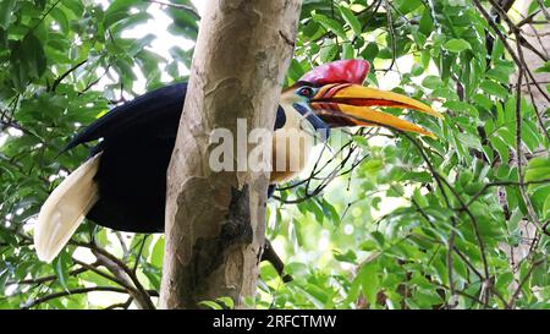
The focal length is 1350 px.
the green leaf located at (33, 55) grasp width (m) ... 0.04
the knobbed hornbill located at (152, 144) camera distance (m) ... 2.61
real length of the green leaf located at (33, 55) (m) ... 0.08
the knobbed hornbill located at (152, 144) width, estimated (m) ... 0.28
